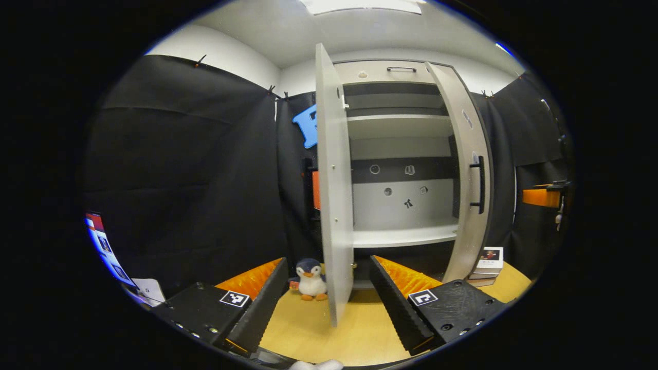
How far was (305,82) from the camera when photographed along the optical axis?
1568 mm

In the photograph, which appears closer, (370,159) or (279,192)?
(370,159)

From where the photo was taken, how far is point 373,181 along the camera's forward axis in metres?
0.72

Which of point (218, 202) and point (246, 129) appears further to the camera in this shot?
point (246, 129)

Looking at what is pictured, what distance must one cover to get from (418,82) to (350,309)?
99.1 centimetres

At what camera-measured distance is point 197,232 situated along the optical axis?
584 millimetres

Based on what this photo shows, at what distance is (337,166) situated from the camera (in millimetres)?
299

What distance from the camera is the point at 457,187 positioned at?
57.9 centimetres

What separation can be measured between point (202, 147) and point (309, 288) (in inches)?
35.91

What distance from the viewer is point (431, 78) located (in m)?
0.38

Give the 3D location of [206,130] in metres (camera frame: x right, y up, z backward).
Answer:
(-0.612, 0.321, -0.619)

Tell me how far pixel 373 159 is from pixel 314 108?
2.265 feet

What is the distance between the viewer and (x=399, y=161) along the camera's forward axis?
69.1cm

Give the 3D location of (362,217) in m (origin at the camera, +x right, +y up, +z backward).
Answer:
(0.160, -0.164, -0.744)

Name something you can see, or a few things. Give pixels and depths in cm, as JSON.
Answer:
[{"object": "small plush penguin", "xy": [309, 280], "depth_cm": 61.3}, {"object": "tall light-grey cabinet", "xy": [401, 206], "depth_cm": 69.8}]

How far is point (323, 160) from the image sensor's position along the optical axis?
237mm

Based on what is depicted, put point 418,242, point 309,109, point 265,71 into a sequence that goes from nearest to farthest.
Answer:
point 418,242, point 309,109, point 265,71

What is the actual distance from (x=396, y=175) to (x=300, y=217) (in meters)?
0.73
